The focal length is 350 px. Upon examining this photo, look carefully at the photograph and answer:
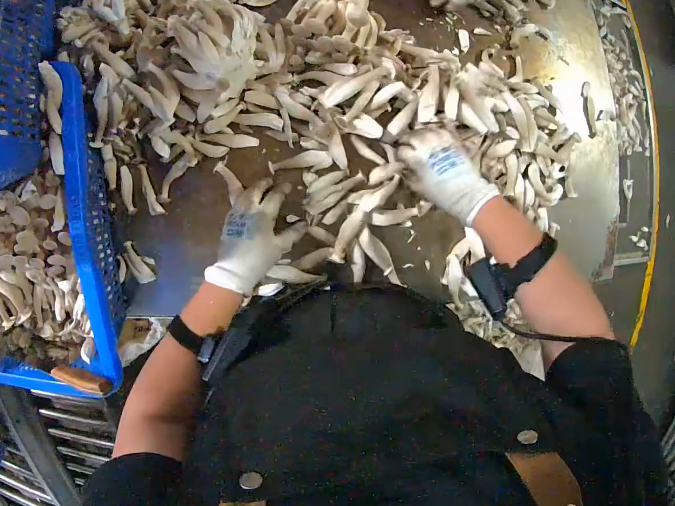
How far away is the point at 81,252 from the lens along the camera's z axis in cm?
34.7

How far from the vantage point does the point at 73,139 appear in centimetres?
32.8

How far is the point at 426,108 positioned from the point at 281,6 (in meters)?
0.282

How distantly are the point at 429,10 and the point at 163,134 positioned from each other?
483 millimetres

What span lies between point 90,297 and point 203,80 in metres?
0.313

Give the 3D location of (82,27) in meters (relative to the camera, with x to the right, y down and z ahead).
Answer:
(-0.351, -0.329, 0.328)

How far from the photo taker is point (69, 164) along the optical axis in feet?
1.081

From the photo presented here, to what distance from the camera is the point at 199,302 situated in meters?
0.398

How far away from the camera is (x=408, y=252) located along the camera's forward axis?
0.558m

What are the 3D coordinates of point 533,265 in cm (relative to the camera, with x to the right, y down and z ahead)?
(22.4, 1.5, 35.7)

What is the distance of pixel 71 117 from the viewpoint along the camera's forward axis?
0.321 metres

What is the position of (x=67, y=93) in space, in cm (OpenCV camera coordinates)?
(-32.8, -20.2, 31.0)

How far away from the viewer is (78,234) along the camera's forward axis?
1.133ft

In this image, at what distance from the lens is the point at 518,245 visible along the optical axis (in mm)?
373

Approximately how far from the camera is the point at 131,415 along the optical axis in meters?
0.274
